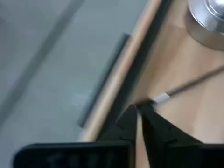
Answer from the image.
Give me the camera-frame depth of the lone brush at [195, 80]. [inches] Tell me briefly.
The lone brush at [195, 80] sits 8.9 in from the camera.
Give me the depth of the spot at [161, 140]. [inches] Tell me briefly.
The spot at [161, 140] sits 2.6 in from the camera.
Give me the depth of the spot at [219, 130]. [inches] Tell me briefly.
The spot at [219, 130] sits 7.5 in from the camera.
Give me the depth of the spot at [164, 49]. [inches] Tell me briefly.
The spot at [164, 49] sits 10.4 in from the camera.
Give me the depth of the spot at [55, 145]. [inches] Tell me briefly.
The spot at [55, 145] sits 1.5 in from the camera.
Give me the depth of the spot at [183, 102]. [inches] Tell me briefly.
The spot at [183, 102] sits 8.6 in from the camera.
